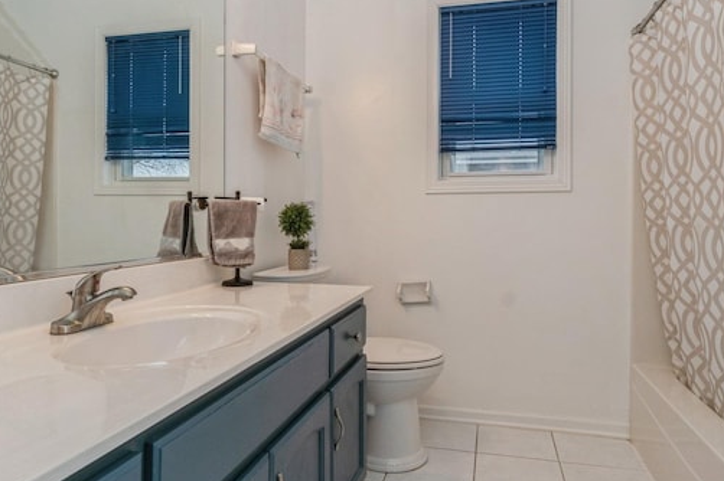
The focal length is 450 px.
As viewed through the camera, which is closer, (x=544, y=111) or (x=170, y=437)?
(x=170, y=437)

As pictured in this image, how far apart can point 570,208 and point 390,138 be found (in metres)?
0.95

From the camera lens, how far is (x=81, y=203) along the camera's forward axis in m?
1.19

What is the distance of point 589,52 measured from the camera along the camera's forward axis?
207 cm

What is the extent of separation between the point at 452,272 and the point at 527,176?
60 centimetres

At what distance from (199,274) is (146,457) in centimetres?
104

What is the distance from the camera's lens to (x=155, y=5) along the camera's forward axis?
1412mm

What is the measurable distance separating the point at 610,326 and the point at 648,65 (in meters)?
1.18

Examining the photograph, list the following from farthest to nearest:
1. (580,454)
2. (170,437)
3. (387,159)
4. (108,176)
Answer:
(387,159) > (580,454) > (108,176) > (170,437)

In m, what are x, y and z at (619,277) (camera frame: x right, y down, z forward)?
(1.21, 0.17, 2.09)

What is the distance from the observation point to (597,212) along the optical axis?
210cm

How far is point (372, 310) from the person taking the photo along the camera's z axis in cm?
241

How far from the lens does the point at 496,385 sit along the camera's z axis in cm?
227

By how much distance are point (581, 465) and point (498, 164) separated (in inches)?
55.0

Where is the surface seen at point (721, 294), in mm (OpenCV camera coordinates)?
(1109, 166, 1357)

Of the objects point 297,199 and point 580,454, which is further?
point 297,199

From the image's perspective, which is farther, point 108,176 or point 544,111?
point 544,111

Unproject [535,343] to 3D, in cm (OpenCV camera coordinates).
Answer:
(86, 50, 221)

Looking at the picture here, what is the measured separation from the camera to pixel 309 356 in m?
1.14

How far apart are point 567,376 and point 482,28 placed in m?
1.77

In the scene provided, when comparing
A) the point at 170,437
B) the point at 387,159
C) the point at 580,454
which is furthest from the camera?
the point at 387,159

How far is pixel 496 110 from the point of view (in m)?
2.21

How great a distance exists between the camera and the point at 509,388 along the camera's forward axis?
2.25 meters
